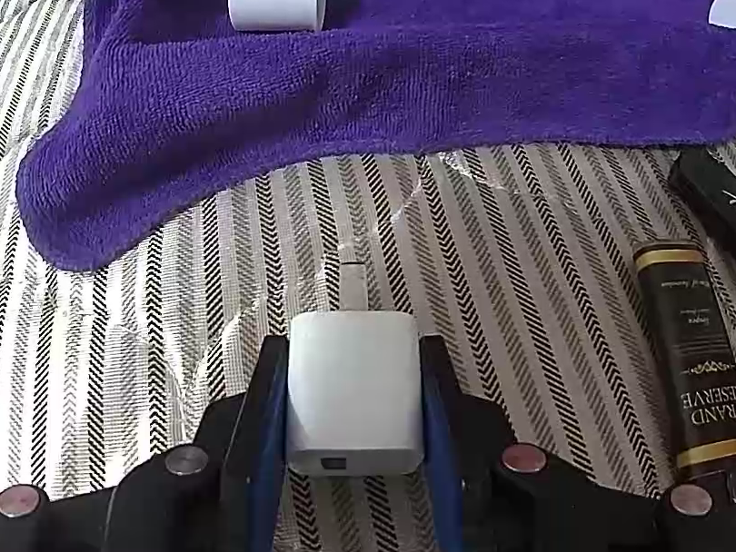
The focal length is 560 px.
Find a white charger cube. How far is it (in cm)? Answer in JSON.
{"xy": [353, 416], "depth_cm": 9.9}
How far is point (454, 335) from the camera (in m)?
0.132
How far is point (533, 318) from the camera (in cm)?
13.5
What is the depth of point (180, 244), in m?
0.147
